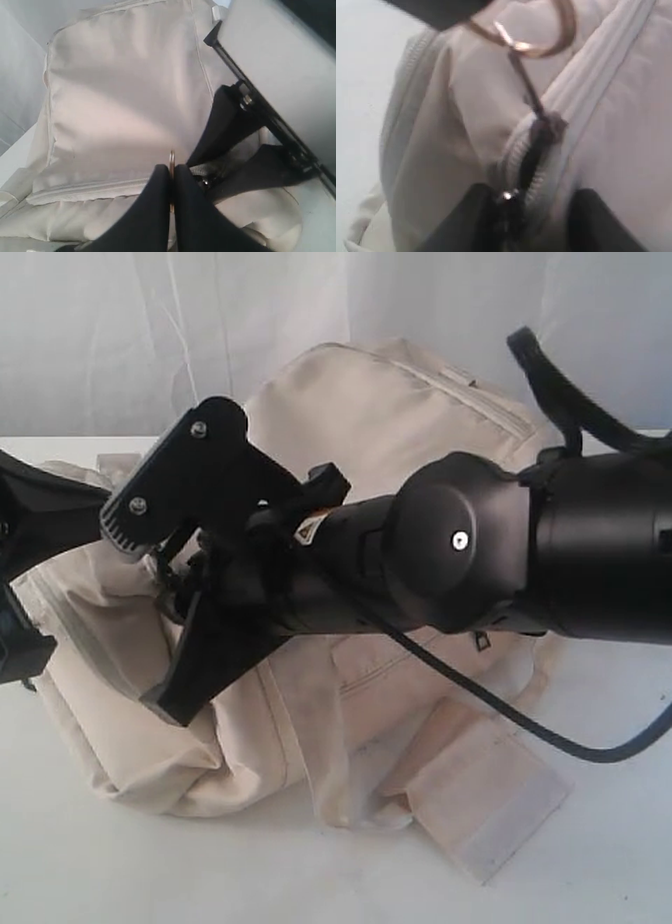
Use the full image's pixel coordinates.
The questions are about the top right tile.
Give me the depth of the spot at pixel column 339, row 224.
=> 270 mm
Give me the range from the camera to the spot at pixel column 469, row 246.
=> 84 mm
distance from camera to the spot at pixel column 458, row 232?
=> 89 mm
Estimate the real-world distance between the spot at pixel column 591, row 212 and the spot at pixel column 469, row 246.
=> 33 mm
